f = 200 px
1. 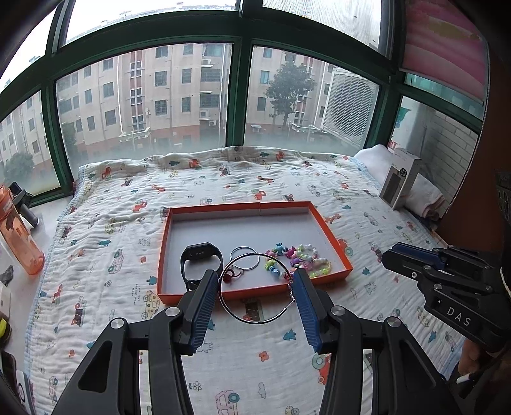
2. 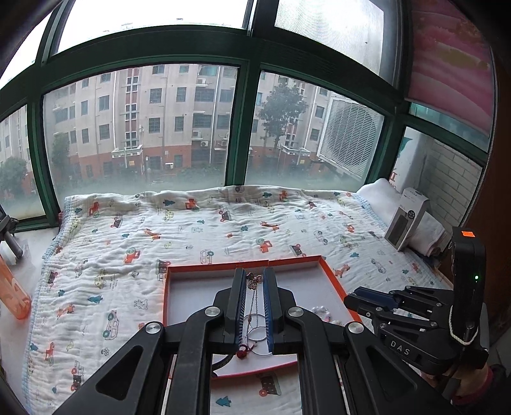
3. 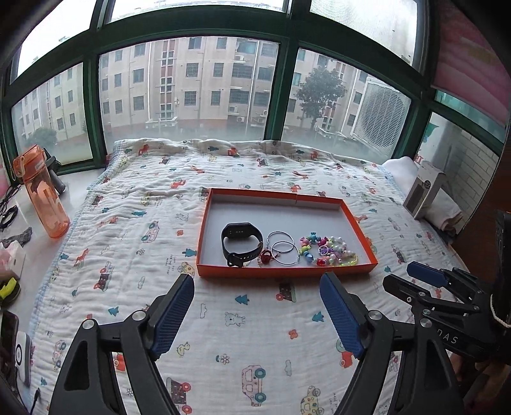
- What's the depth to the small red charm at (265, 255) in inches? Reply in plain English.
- I'd say 12.1 inches.
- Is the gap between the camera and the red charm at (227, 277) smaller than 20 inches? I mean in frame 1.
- Yes
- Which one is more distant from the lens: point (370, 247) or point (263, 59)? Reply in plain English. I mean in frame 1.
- Point (263, 59) is further away.
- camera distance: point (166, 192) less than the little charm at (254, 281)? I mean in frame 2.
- No
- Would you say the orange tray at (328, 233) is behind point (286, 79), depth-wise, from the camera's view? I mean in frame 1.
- No
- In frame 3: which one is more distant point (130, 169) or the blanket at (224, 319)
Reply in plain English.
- I'd go with point (130, 169).
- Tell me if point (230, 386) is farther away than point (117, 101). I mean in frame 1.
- No
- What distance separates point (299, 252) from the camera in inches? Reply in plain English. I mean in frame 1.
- Its depth is about 13.2 inches.
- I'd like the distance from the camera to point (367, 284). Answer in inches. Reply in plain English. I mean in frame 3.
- Point (367, 284) sits about 11.6 inches away.
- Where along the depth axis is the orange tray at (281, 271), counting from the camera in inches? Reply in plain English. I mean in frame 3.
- The camera is 10.8 inches from the orange tray at (281, 271).
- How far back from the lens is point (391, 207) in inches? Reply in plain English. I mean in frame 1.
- Somewhere near 19.8 inches.
